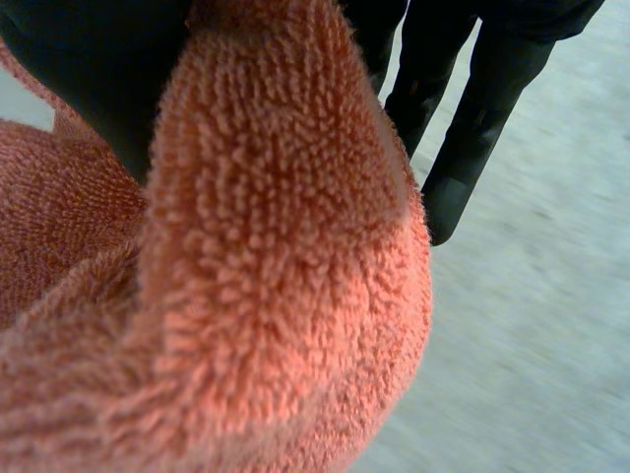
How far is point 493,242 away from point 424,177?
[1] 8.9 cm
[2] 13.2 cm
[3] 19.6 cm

2

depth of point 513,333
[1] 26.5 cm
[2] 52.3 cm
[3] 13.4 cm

2

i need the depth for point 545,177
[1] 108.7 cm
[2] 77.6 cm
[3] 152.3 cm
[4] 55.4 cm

4

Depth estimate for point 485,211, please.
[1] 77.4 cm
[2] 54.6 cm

2

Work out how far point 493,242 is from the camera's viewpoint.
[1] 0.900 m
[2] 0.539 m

2

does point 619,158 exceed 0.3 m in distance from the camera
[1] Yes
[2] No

1

